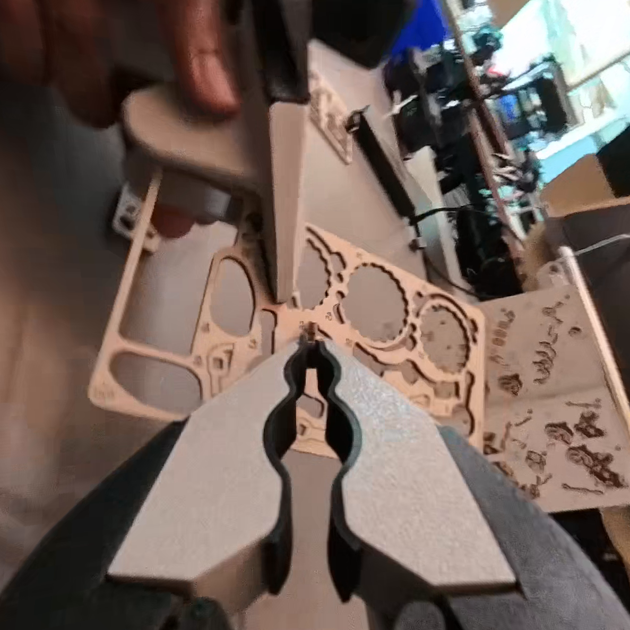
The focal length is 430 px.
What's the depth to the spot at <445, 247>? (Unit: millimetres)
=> 719 mm
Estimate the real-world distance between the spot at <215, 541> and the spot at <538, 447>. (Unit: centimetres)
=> 32.5 cm
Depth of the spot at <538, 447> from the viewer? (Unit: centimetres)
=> 31.9 cm
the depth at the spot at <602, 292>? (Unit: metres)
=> 0.385 m
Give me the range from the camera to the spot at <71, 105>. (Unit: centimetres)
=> 16.8 cm
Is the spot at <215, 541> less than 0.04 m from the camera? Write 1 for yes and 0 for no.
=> 0
